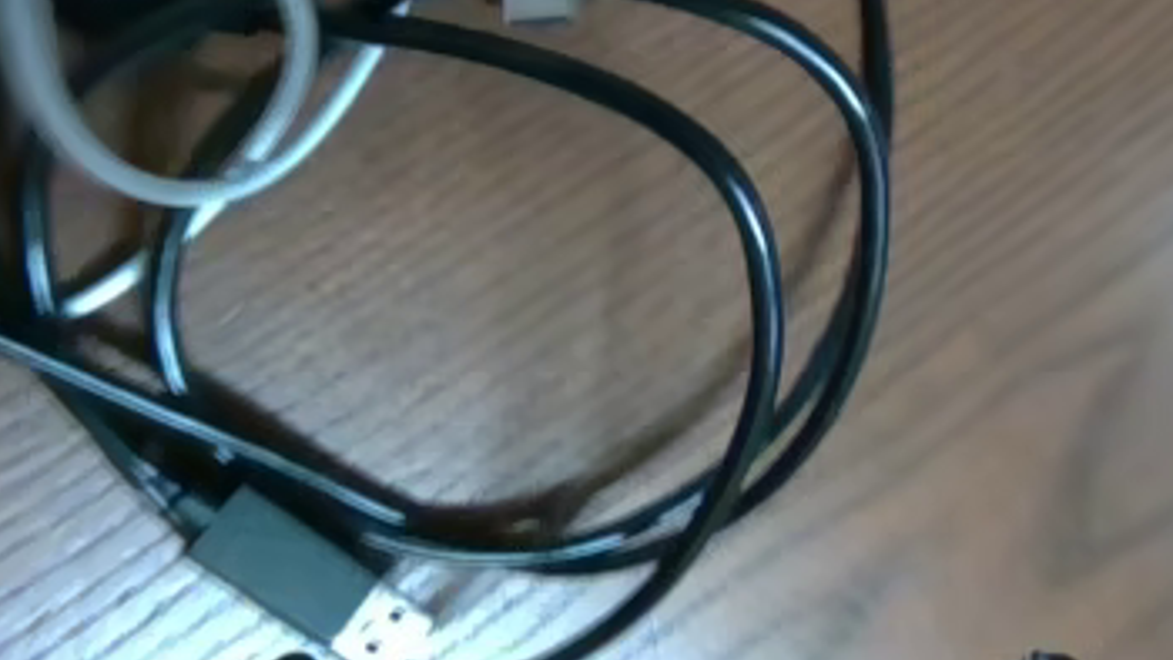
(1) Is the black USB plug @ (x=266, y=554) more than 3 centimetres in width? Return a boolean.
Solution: False
